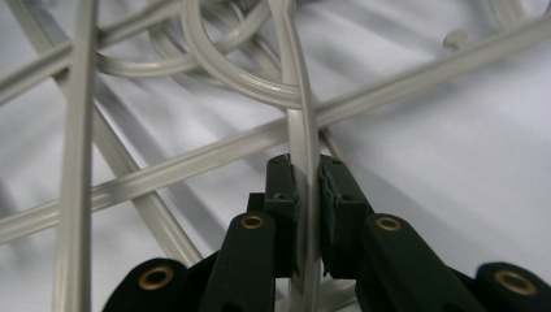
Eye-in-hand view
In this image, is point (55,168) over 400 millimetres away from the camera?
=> No.
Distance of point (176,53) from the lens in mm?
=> About 157 millimetres.
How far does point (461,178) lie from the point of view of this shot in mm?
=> About 121 millimetres.
